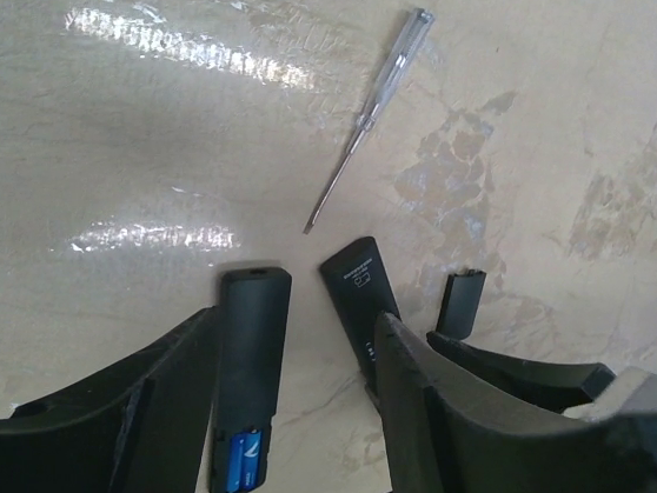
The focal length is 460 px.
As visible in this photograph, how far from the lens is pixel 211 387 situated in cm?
13.4

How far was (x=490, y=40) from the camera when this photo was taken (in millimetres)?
292

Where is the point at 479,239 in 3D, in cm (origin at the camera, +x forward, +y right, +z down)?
(35.0, 11.5, -0.5)

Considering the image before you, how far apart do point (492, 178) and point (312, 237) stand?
0.505 ft

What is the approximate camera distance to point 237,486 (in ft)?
0.92

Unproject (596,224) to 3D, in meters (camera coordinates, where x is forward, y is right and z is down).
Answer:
(0.442, 0.258, -0.022)

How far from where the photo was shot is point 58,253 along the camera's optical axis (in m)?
0.20

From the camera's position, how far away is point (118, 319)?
0.717 feet

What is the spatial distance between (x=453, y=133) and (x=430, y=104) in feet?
0.10

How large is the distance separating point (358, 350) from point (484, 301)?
136 millimetres

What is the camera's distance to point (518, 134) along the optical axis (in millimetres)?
336

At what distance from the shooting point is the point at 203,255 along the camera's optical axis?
0.23 metres

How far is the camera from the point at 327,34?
0.23 m

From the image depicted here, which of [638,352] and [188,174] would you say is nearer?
[188,174]

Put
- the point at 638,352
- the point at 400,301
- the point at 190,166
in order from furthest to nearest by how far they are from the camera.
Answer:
the point at 638,352, the point at 400,301, the point at 190,166

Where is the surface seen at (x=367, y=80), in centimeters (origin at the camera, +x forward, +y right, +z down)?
(25.2, 2.2, -9.1)

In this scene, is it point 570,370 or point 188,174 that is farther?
point 570,370

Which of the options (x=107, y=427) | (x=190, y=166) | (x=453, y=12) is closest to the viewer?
(x=107, y=427)

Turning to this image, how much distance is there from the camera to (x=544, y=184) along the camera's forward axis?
374 millimetres

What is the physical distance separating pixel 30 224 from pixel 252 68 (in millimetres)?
119

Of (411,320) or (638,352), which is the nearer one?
(411,320)

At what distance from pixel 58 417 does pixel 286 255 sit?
0.20m

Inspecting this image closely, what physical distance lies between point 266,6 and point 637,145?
1.307ft
